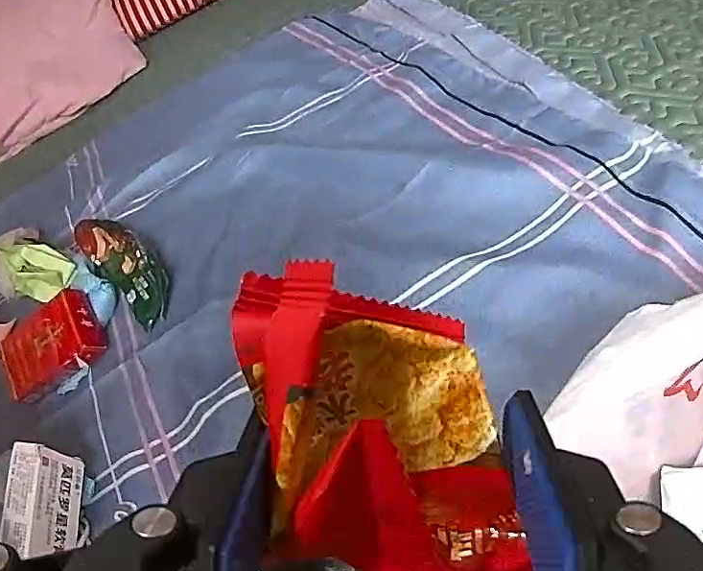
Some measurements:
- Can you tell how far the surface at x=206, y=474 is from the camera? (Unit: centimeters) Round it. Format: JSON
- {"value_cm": 9}
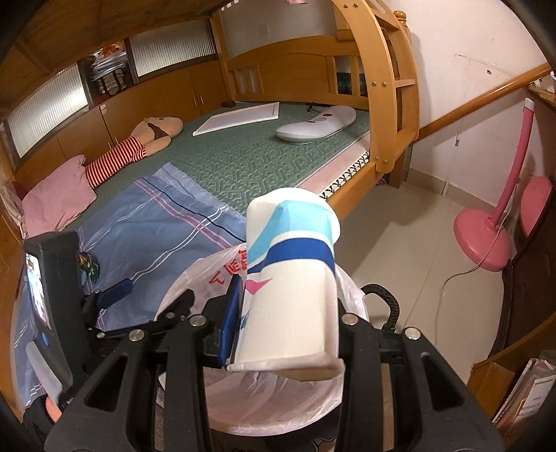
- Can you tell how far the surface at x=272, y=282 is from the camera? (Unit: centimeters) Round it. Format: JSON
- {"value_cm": 8}
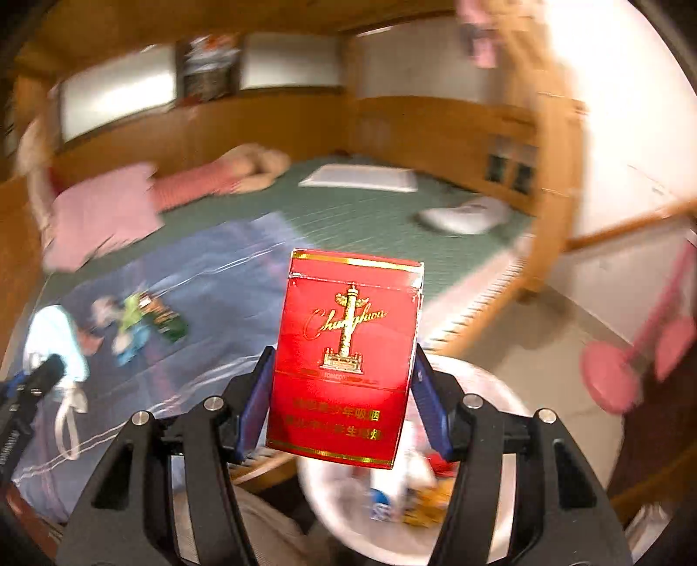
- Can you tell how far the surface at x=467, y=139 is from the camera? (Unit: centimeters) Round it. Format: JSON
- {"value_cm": 104}
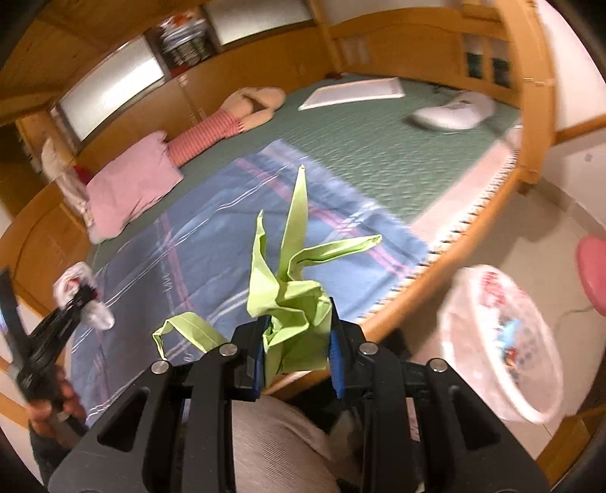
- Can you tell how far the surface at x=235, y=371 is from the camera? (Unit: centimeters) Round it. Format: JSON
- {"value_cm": 7}
